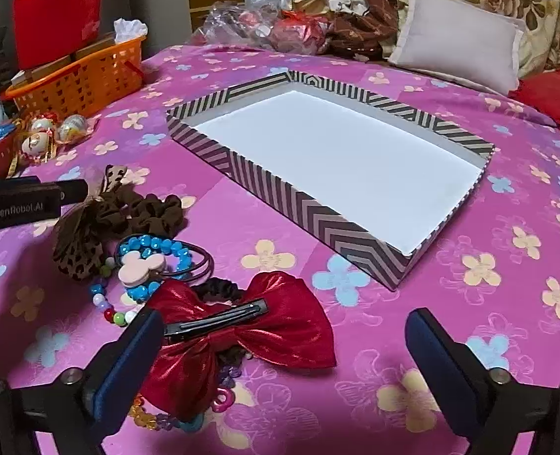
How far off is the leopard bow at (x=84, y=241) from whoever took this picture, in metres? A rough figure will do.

0.21 m

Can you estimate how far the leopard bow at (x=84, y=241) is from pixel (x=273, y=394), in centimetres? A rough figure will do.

18 cm

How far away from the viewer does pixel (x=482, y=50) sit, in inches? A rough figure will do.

25 in

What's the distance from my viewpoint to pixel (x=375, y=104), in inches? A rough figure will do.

15 in

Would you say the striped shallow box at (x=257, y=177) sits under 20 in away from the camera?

Yes

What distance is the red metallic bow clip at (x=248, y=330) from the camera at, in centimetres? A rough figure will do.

14 cm

